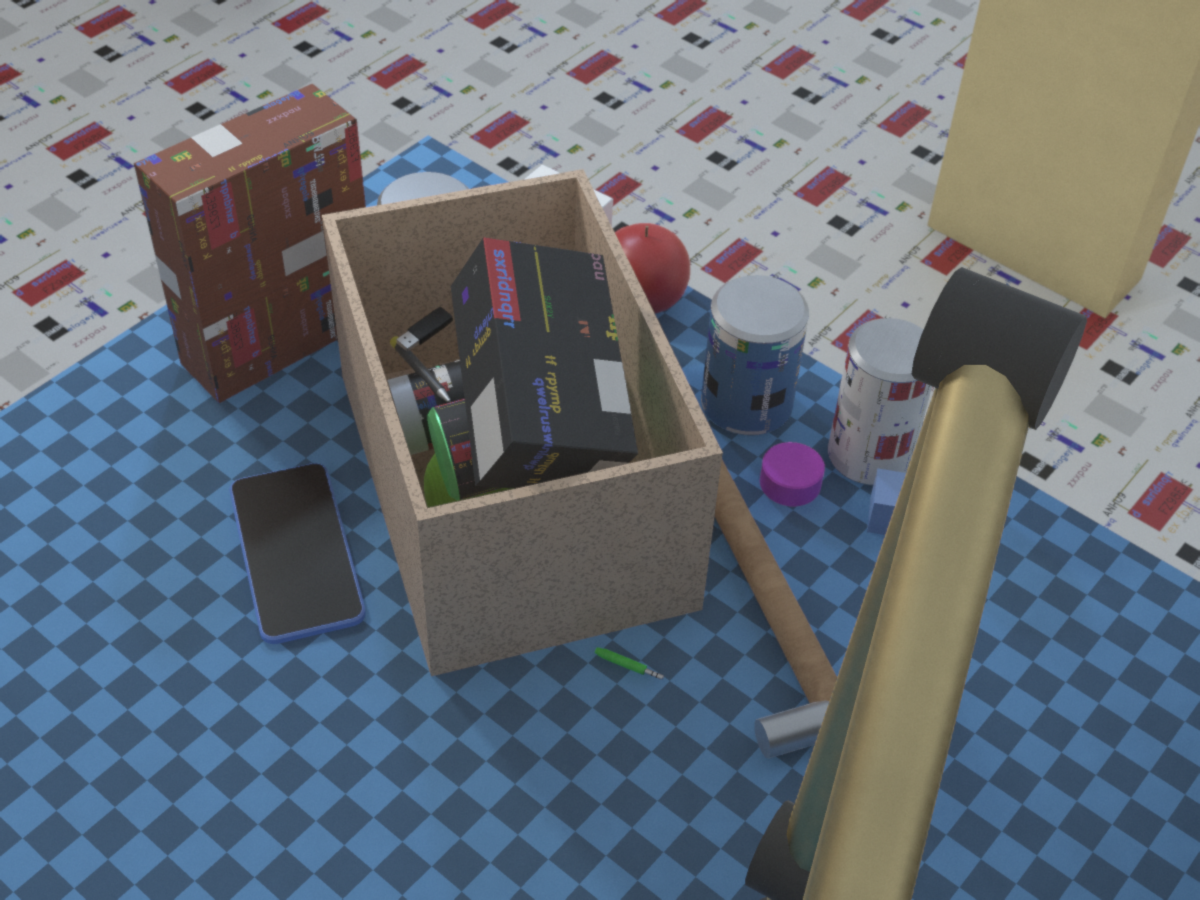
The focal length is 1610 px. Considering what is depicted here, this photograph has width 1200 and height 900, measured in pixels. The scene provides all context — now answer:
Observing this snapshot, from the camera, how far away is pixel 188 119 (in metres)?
2.92

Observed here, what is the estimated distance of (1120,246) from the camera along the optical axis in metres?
2.53

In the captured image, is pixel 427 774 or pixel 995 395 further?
pixel 427 774

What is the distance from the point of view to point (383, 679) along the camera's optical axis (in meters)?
1.11

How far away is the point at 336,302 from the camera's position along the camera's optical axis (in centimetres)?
120.9

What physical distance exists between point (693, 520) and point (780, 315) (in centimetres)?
21.0

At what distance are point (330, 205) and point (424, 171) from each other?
263 millimetres

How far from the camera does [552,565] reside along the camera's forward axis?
1061 mm

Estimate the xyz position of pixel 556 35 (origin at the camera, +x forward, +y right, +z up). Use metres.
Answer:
(3.130, -0.085, 0.808)

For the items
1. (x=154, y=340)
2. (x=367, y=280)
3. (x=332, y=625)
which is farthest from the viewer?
(x=154, y=340)

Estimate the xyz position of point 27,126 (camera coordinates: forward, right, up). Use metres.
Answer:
(2.892, -1.031, 0.583)

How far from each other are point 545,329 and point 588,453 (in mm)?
89

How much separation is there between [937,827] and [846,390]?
0.33 m

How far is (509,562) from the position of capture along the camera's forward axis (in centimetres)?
104.4

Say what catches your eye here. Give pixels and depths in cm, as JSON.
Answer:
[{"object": "can", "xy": [878, 401], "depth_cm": 116.7}, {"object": "cylinder", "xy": [791, 474], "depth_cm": 121.4}]

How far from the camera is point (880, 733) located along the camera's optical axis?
626 millimetres

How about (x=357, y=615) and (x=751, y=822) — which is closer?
(x=751, y=822)

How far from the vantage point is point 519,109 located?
296.8 cm
